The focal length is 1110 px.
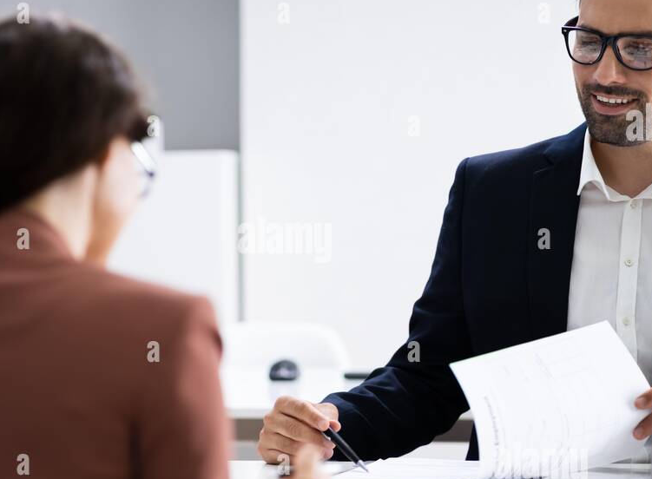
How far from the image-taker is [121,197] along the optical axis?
1194 mm

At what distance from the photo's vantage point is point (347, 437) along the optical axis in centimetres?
180

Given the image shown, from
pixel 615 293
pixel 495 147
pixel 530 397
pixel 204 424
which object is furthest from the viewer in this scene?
pixel 495 147

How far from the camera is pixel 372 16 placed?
4101mm

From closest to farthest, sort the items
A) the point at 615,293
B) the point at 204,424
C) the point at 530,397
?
1. the point at 204,424
2. the point at 530,397
3. the point at 615,293

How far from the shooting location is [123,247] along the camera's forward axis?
4.00m

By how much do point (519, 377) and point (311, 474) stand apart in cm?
46

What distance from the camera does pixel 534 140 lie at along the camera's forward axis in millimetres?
4005

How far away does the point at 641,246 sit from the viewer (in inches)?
81.5

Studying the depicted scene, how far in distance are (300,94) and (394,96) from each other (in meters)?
0.34

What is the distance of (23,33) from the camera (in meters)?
1.14

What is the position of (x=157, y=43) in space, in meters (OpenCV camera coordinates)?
(-0.69, -0.80, 4.57)

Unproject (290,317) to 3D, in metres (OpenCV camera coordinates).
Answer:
(-0.13, 0.29, 4.12)

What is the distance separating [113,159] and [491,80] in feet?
9.97

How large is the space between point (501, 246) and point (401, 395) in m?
0.35

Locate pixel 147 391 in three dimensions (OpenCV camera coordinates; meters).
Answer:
(-0.16, 0.13, 0.98)

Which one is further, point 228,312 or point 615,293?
point 228,312

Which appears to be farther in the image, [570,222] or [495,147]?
[495,147]

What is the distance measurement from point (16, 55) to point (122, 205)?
193mm

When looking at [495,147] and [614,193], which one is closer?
[614,193]

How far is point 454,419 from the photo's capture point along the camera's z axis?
2046mm

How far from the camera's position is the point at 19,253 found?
1072mm

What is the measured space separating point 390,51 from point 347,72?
17 cm
